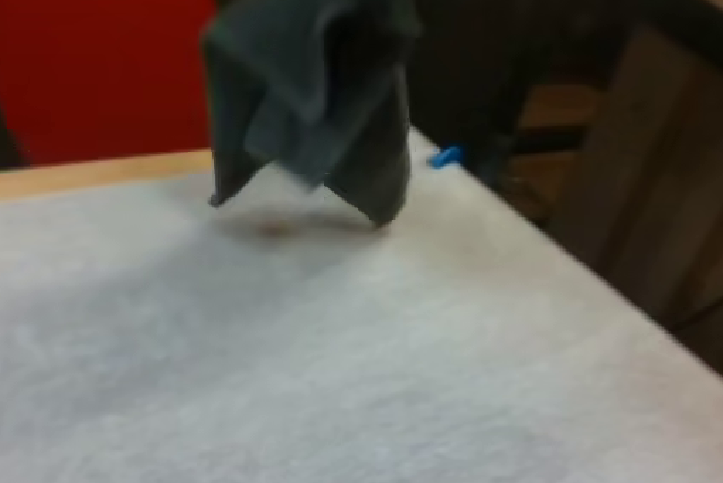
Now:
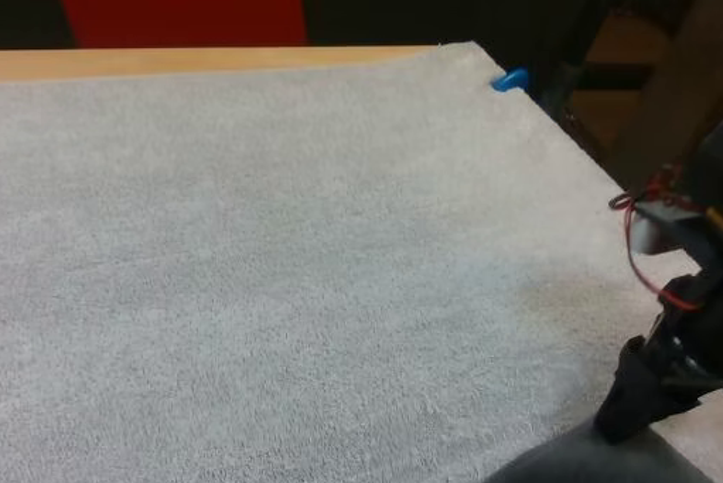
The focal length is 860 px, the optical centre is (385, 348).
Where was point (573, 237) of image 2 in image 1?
[520, 300]
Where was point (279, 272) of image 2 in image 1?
[235, 365]
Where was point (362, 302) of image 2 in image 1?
[320, 385]
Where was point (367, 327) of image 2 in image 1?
[326, 410]
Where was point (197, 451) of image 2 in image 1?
out of view
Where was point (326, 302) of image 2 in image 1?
[283, 389]
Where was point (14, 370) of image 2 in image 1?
out of view
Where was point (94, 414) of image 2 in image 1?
out of view
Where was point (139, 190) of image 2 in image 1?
[92, 300]
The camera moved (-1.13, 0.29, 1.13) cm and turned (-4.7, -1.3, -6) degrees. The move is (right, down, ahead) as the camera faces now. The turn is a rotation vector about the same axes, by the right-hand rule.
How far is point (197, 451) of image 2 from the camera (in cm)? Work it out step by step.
Match in image 1: out of view, so can't triangulate
Depth by eye ~ 33.2 cm
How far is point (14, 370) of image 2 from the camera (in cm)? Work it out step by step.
Match in image 1: out of view, so can't triangulate
Depth by eye ~ 33.0 cm
